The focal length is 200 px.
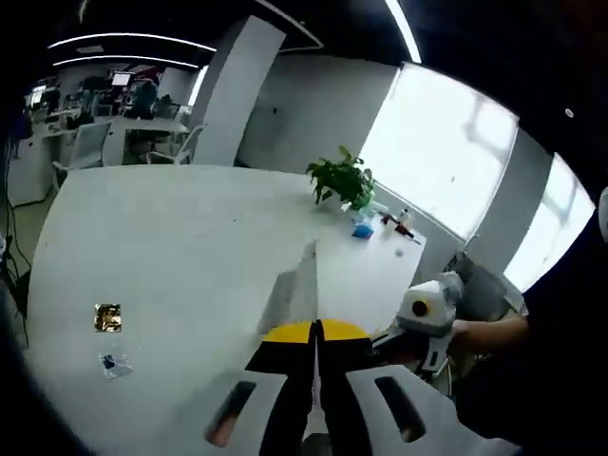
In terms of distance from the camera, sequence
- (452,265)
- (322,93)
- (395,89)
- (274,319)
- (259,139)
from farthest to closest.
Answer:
(259,139), (322,93), (395,89), (452,265), (274,319)

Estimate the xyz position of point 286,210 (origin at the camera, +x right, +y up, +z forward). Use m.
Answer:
(-0.099, 0.080, 0.923)

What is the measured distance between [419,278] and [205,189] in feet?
7.97

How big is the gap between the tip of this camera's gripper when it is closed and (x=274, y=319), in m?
0.21

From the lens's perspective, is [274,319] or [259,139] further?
[259,139]

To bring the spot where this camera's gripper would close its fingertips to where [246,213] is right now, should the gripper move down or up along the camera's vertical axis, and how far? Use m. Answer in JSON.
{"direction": "up", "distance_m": 0.106}

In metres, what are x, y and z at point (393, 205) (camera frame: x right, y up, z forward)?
(1.049, 0.270, 2.291)

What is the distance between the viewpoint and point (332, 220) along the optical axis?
3.428ft

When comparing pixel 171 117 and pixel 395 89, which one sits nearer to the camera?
pixel 395 89

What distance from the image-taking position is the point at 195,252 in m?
0.46

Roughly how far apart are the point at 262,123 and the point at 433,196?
119.22 inches

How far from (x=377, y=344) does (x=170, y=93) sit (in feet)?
19.38

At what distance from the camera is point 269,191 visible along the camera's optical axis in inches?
41.43

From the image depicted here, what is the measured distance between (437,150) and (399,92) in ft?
3.01

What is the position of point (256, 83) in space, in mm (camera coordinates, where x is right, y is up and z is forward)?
(-789, 2200, 2408)

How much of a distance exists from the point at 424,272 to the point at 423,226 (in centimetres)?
56.2

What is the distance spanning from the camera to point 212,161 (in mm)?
2779

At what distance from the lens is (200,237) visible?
0.52 meters

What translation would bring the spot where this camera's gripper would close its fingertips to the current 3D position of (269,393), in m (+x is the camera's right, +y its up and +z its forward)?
(-0.010, -0.003, -0.076)

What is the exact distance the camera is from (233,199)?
2.622 ft

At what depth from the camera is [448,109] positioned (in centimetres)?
166.8

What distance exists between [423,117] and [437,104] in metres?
0.28

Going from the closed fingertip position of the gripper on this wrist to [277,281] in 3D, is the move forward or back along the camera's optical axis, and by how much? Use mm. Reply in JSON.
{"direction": "forward", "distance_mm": 136}

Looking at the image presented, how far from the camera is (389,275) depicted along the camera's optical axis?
2.563ft

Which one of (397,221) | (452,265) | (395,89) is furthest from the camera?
(395,89)

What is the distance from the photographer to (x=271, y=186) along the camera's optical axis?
1.14 m

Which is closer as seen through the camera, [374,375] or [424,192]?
[374,375]
